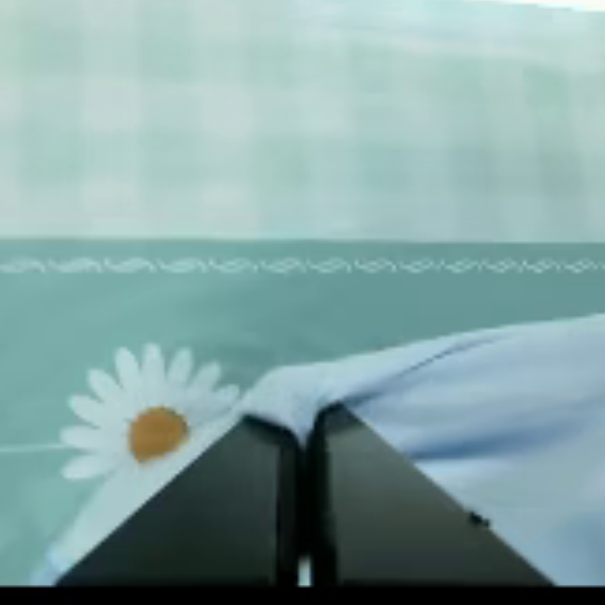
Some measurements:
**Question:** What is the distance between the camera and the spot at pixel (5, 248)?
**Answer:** 56.1cm

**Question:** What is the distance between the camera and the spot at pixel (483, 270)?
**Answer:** 65.5cm

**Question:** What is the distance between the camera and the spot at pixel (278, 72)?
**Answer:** 65.1cm

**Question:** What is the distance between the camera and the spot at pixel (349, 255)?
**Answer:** 62.7cm

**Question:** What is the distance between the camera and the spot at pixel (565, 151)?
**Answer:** 70.4cm

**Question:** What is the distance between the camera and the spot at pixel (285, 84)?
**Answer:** 65.1cm

